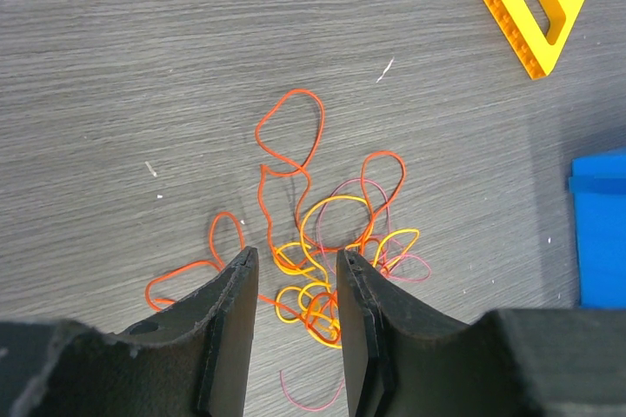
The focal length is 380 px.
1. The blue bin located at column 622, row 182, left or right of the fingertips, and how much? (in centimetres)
27.8 centimetres right
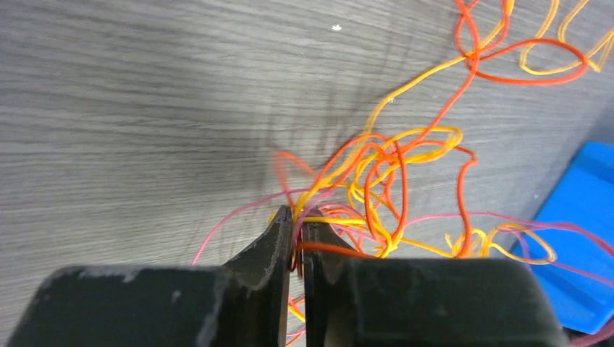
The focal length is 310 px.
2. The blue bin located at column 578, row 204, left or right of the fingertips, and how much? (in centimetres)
32.5 centimetres right
